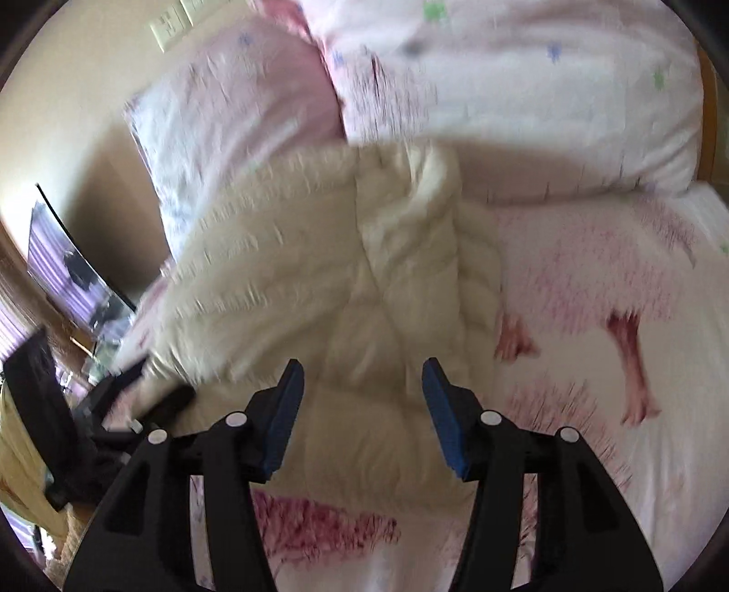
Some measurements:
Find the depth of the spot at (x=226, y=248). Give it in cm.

Maybe 19.8 cm.

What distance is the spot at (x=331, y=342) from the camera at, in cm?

15.7 cm from the camera.

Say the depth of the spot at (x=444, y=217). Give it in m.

Close to 0.177 m.

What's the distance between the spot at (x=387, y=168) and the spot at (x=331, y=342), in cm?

Somewhere around 14.3 cm.

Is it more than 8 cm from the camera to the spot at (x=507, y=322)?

Yep.

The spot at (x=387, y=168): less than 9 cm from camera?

Nope.

